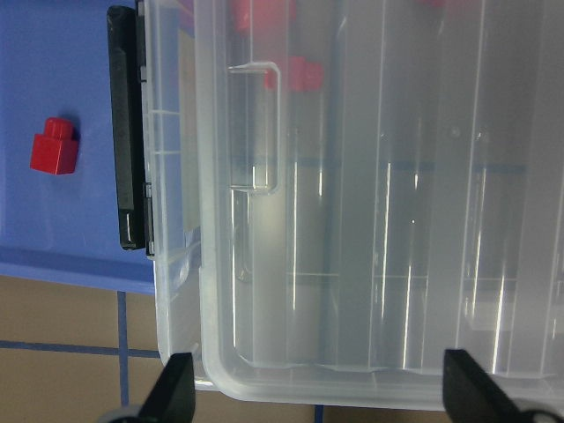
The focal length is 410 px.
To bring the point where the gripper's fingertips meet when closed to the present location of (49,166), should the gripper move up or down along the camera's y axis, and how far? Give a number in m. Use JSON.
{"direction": "up", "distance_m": 0.106}

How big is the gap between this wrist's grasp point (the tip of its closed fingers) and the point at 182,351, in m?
0.186

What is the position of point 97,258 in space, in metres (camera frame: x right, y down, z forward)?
(-0.218, 0.053, 0.476)

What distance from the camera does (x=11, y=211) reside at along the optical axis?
473 mm

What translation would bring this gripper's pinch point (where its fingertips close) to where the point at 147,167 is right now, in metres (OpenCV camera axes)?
(-0.109, -0.090, 0.130)

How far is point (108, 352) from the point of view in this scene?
19.64 inches

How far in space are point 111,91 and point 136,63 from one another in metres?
0.027

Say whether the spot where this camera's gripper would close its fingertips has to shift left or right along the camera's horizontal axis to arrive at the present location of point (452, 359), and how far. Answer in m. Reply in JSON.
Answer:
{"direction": "right", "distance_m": 0.044}

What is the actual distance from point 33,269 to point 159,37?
33.3 cm

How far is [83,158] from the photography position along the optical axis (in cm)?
45.7

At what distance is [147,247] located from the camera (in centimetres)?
30.3

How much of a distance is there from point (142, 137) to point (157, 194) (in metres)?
0.050

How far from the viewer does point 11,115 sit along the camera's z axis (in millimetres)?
454

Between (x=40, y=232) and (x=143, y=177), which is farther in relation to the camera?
(x=40, y=232)

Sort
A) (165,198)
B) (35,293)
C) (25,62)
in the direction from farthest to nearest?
(35,293)
(25,62)
(165,198)

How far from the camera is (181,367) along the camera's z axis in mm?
133

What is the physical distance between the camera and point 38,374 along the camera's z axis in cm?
51.0

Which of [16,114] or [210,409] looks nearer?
[16,114]

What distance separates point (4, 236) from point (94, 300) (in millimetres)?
128

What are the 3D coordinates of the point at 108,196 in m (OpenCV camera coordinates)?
(-0.198, -0.019, 0.462)

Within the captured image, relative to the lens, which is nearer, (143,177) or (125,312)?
(143,177)

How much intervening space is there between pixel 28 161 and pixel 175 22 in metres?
0.286

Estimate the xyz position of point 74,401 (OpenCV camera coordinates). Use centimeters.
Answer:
(-26.5, 23.8, 51.4)

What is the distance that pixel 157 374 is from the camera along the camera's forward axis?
501 millimetres

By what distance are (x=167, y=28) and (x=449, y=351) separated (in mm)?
259

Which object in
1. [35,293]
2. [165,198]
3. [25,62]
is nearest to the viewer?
[165,198]

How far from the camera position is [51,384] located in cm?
51.2
